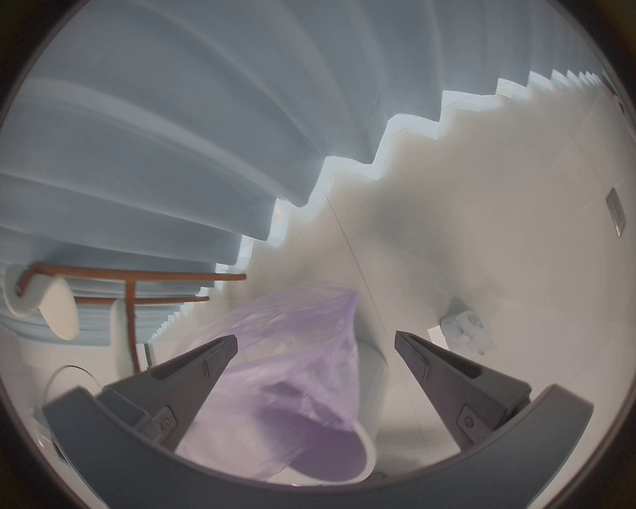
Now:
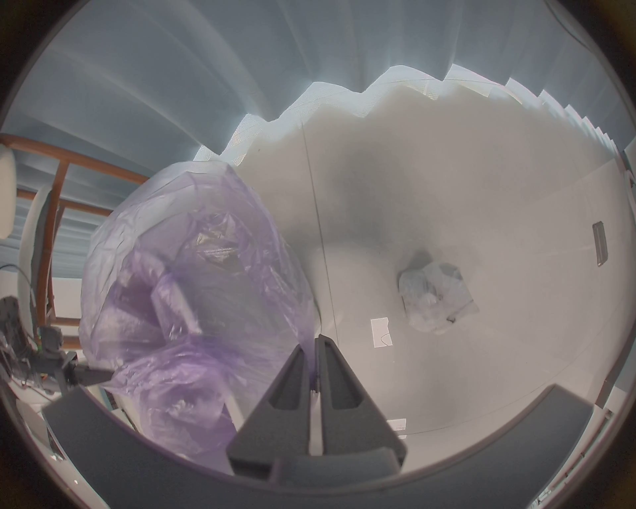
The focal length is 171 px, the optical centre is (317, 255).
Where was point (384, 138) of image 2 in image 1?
[403, 201]
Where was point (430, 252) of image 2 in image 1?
[462, 296]
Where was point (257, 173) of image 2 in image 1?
[304, 253]
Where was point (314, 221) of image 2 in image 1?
[364, 290]
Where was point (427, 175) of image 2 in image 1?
[448, 229]
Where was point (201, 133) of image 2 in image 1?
[243, 228]
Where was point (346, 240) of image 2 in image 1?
[393, 302]
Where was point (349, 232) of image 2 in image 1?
[394, 294]
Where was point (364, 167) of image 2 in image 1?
[394, 235]
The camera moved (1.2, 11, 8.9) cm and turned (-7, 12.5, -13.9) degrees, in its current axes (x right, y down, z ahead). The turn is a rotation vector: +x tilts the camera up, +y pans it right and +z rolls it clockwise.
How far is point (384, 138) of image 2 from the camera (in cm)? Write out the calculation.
Match in image 1: (403, 201)
Lens distortion: too large to triangulate
Estimated depth ≈ 29.3 cm
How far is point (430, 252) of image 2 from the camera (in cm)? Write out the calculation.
Match in image 1: (462, 296)
Lens distortion: too large to triangulate
Estimated depth ≈ 25.3 cm
